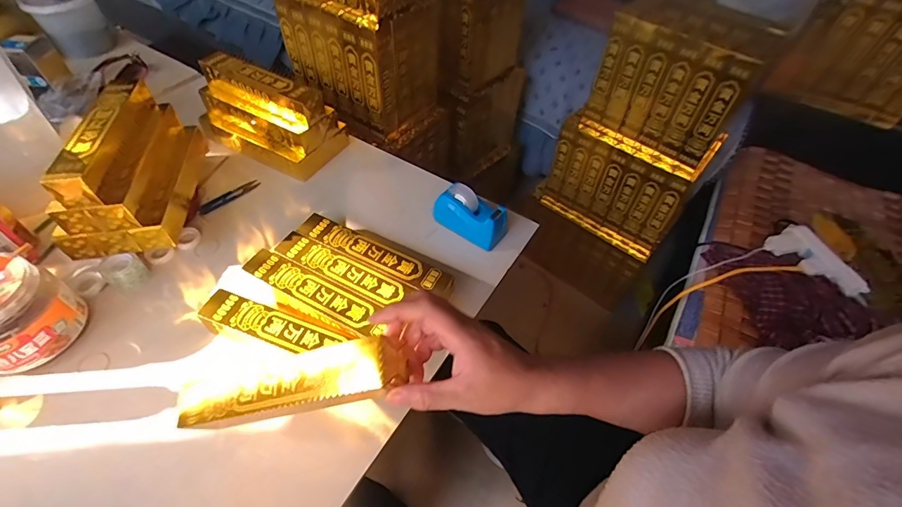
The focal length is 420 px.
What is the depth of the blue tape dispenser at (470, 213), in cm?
64.5
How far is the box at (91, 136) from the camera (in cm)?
55.5
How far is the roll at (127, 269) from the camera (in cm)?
56.4
